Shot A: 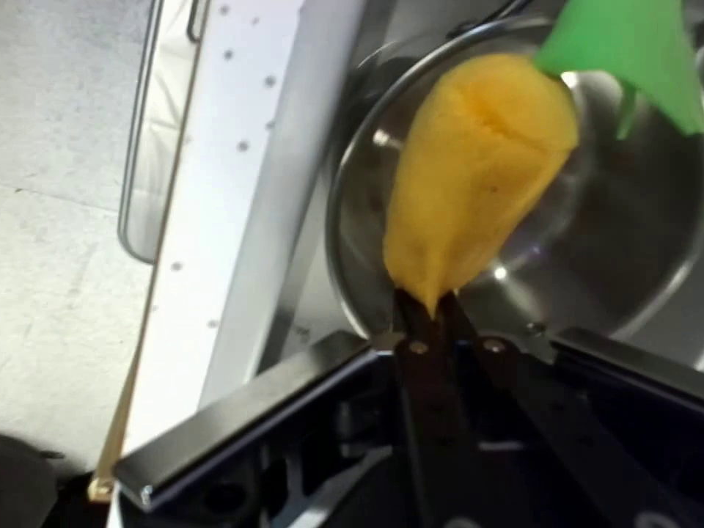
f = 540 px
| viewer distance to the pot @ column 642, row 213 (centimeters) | 21 |
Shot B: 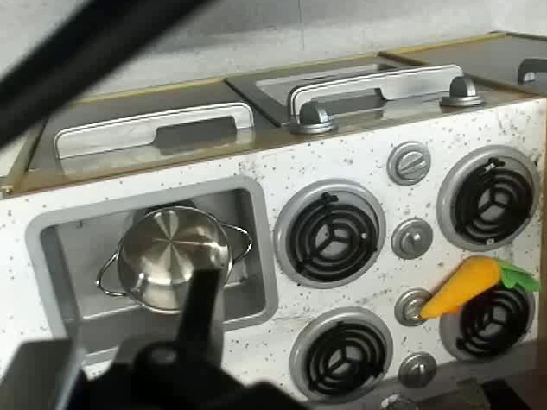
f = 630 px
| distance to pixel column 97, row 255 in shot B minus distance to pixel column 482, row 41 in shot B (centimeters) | -53 |
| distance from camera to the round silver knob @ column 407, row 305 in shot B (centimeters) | 81 |
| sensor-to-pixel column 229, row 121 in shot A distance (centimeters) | 14 |
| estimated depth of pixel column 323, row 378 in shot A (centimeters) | 11 |
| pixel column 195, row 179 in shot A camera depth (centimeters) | 15 |
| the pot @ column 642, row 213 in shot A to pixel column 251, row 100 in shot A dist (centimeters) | 16 |
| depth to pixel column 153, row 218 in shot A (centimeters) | 29 |
